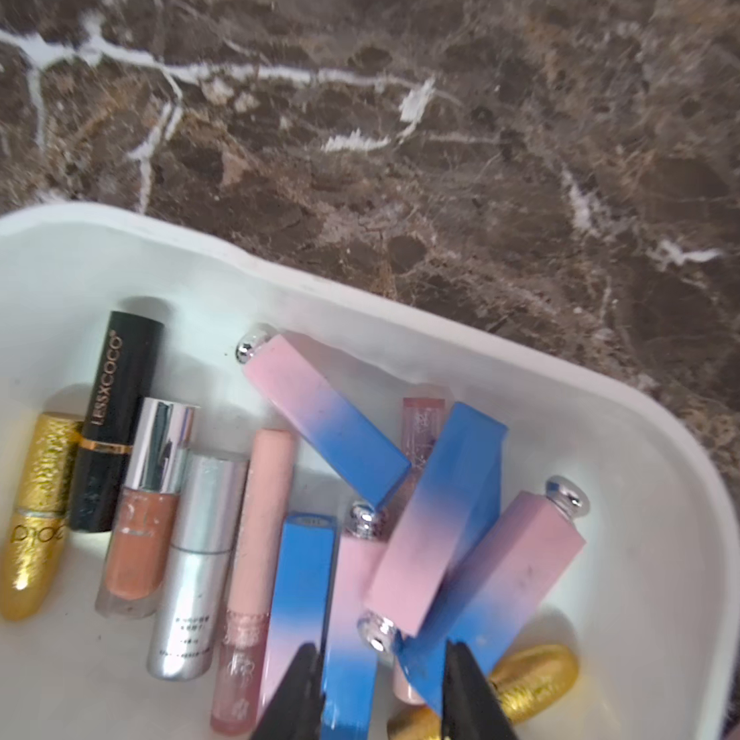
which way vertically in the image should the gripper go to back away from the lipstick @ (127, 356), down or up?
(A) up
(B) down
(B) down
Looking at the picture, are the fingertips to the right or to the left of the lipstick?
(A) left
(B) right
(B) right
